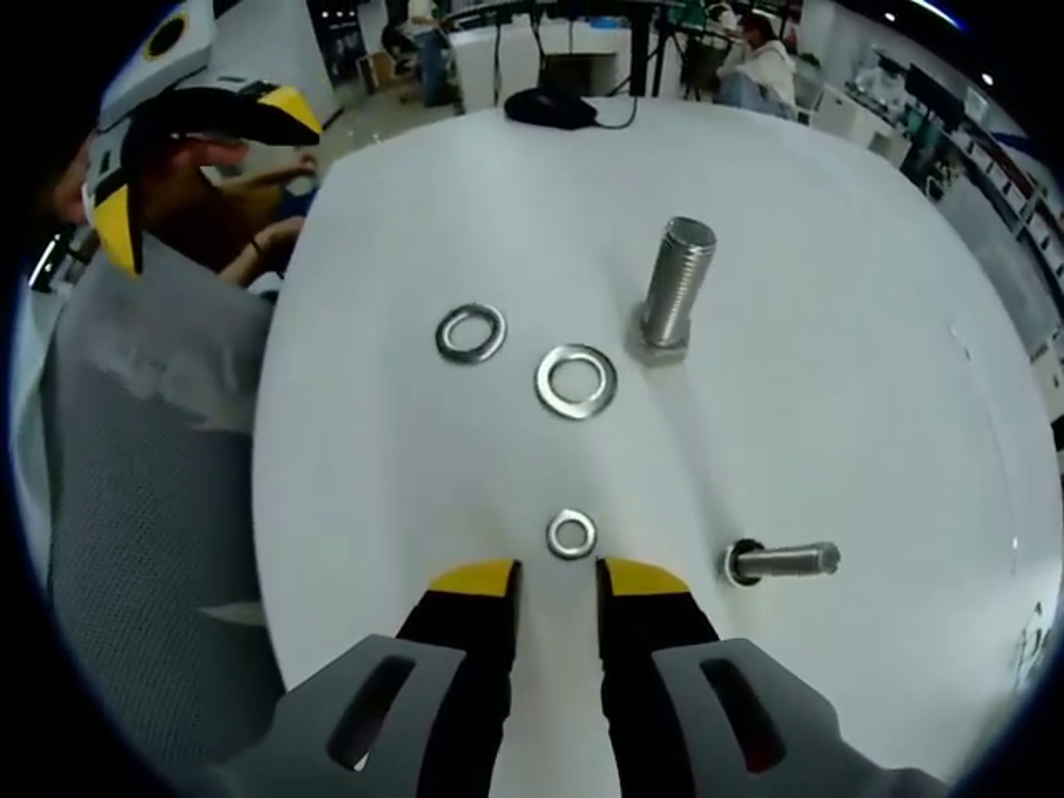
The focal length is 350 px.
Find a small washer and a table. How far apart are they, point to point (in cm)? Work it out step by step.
Small washer: pixel (569, 532), depth ~ 12.9 cm
Table: pixel (798, 333), depth ~ 16.0 cm
Gap across the image ~ 16.3 cm
Depth gap = 16.0 - 12.9 = 3.1 cm
Distance = sqrt(gap across the image**2 + depth gap**2) = sqrt(16.3**2 + 3.1**2) = 16.6 cm
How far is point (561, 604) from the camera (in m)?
0.117
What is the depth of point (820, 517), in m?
0.119
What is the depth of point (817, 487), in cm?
12.5
